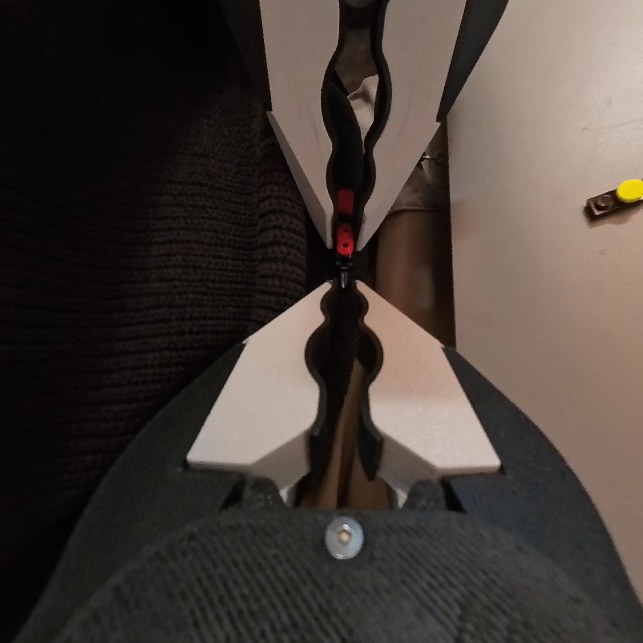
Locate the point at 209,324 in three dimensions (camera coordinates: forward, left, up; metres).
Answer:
(0.144, 0.047, -0.001)

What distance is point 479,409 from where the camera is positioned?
73 millimetres

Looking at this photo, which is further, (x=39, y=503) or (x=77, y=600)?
(x=39, y=503)

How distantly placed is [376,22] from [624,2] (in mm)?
125

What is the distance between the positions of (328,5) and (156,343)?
13.1 cm

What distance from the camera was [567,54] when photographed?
0.136 metres

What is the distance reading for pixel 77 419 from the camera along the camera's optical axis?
125mm

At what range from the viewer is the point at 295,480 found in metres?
0.076

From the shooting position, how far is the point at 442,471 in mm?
62

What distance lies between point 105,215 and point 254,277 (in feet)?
0.196

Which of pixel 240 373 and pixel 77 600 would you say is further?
pixel 240 373

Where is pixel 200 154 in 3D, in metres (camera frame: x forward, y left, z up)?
(0.154, 0.055, 0.077)

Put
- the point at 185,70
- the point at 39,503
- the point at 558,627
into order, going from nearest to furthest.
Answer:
the point at 558,627
the point at 39,503
the point at 185,70

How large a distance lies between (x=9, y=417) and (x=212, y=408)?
0.077 meters

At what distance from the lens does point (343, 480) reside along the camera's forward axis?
0.165 meters

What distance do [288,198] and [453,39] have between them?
82mm

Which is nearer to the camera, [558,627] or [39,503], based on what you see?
[558,627]

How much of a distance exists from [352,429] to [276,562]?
12.0cm

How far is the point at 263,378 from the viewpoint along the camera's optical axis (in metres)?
0.085

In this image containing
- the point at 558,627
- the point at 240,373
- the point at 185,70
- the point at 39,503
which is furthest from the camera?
the point at 185,70

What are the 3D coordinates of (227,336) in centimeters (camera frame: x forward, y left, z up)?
(14.8, 4.1, -0.7)

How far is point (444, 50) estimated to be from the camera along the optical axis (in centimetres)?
10.2

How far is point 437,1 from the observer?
0.095 meters
